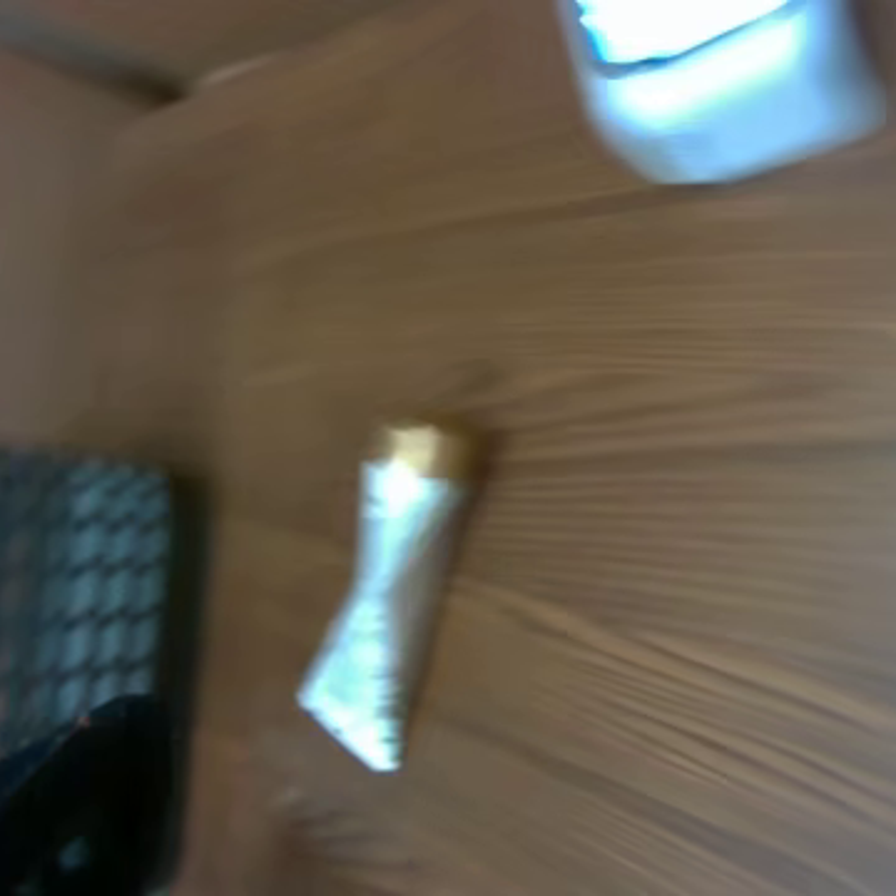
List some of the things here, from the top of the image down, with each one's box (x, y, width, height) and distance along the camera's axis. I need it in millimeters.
white plastic container: [558, 0, 328, 184], 319 mm
small white tube: [296, 423, 182, 349], 418 mm

